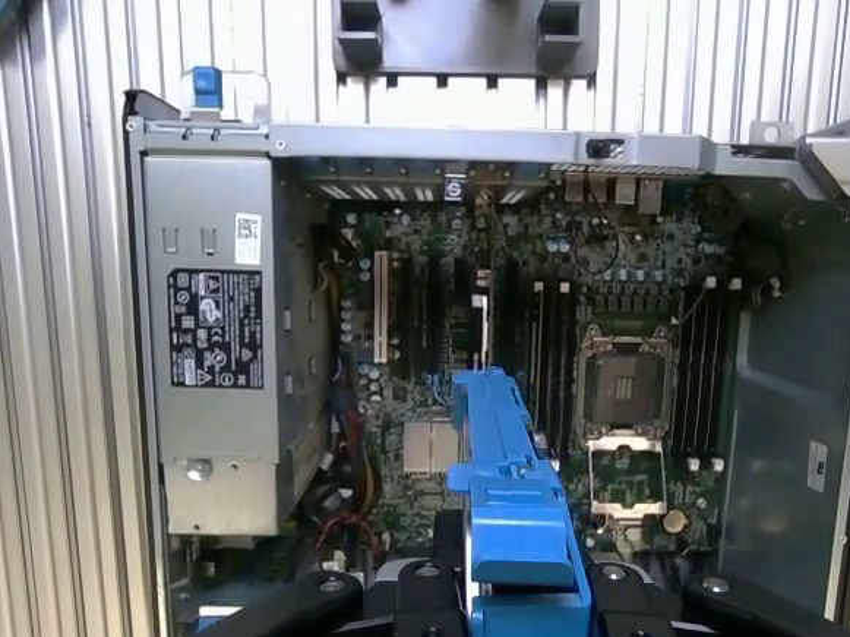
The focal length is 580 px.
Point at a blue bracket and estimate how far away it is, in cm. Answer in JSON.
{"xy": [530, 623], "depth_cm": 10.6}
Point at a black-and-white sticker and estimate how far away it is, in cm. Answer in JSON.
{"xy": [217, 343], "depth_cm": 31.6}
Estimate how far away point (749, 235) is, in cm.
45.6
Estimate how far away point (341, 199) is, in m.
0.449
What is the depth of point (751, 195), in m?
0.384
